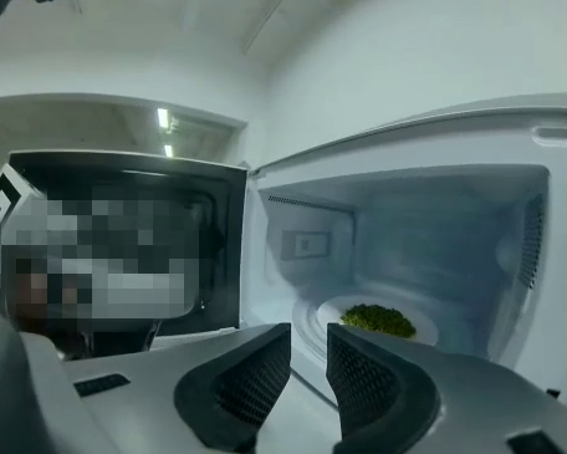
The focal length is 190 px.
[request] Looking at this photo, what's the depth of point [412, 108]?
(a) 405.9 centimetres
(b) 68.2 centimetres
(c) 224.0 centimetres
(d) 123.6 centimetres
[reply] b
[request] What's the range from the camera to point [379, 261]?
(a) 37.0 centimetres
(b) 57.3 centimetres
[reply] a
[request] Distance from the pale plate near [433, 332] to point [289, 193]?
(a) 26.3 centimetres
(b) 12.9 centimetres
[reply] a
